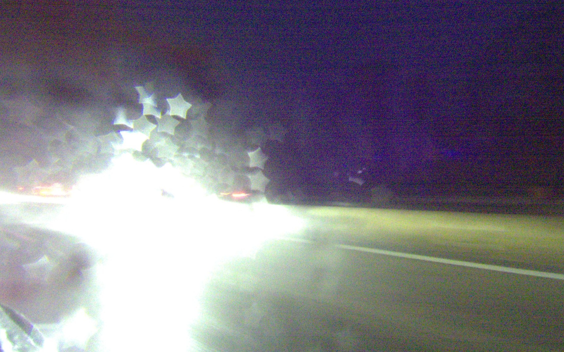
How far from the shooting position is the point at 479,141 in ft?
136

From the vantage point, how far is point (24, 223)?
44.5 ft

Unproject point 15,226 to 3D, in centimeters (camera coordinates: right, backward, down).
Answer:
(-1143, -1294, 209)

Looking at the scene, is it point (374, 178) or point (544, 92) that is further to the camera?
point (374, 178)

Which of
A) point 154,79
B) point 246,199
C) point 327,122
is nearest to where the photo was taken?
point 154,79

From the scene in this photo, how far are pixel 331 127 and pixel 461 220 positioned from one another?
188 ft

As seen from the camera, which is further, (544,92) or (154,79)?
(544,92)

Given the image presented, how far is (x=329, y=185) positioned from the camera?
2429 inches

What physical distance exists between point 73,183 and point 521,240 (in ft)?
41.6

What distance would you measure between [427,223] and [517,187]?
3227 centimetres

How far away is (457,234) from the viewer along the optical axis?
626 centimetres

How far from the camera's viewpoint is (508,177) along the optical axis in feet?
107

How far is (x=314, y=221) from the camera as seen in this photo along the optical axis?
27.6 ft

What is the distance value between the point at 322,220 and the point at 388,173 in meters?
54.9

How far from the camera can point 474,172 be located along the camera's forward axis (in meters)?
42.6

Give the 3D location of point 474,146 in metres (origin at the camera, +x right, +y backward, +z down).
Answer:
(25.85, -42.23, -3.90)

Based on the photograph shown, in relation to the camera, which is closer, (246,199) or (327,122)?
(246,199)

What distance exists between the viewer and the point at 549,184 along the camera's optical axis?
30.0 m

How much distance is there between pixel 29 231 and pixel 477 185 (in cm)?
4778

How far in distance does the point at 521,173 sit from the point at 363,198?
3004 centimetres

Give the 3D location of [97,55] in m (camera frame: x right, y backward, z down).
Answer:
(-0.68, -1.13, -0.43)

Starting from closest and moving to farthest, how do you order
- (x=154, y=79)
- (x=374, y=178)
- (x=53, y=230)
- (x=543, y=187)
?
(x=154, y=79) < (x=53, y=230) < (x=543, y=187) < (x=374, y=178)

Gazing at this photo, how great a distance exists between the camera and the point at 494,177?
111ft
